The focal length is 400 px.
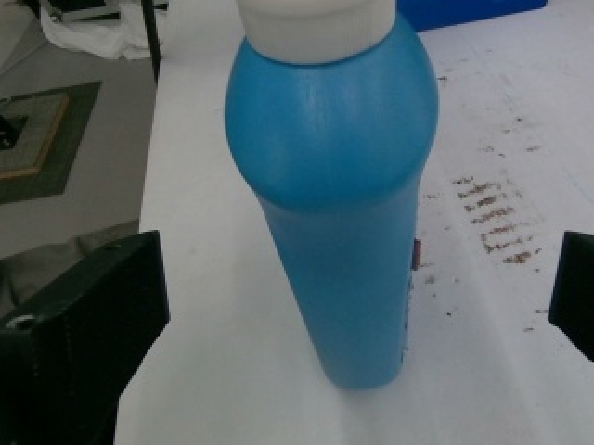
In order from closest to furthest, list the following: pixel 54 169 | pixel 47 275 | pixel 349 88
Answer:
pixel 349 88, pixel 47 275, pixel 54 169

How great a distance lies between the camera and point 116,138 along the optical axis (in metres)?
1.420

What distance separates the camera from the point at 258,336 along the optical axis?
0.233 metres

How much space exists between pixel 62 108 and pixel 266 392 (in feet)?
5.432

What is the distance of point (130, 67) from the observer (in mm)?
1671

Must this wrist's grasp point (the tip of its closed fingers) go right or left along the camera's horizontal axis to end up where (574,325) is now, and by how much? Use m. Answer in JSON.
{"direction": "right", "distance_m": 0.045}

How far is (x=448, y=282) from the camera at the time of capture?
231 millimetres

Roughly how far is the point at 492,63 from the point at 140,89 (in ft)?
4.901

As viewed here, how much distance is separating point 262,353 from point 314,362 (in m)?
0.030

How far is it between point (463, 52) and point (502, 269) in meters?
0.223

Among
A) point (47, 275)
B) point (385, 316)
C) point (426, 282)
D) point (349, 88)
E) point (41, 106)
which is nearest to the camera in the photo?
point (349, 88)

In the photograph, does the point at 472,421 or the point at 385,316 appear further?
the point at 472,421

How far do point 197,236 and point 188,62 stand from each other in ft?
0.731

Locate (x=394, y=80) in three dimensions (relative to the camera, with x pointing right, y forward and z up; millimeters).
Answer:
(20, 82, 29)

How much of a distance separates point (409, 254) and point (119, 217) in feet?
3.992

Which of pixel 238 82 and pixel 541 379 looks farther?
pixel 541 379

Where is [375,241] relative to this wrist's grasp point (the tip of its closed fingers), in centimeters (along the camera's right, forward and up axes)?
(0.5, -1.0, 0.2)

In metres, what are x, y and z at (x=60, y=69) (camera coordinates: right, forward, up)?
(-0.995, 1.750, 0.646)

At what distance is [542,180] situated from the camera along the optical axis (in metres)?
0.261

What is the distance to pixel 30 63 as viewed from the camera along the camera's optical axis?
5.969ft

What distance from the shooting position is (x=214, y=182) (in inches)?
12.20

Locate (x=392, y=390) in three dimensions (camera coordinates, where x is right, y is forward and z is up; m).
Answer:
(0.049, 0.203, -0.086)

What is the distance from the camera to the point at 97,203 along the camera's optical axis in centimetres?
125.6

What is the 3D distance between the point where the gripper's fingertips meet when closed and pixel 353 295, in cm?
1.8

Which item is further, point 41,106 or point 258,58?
point 41,106

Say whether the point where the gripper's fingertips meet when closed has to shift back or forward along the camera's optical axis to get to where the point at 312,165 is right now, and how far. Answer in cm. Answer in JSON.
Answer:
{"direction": "back", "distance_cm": 2.8}

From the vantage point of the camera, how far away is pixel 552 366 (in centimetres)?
19.5
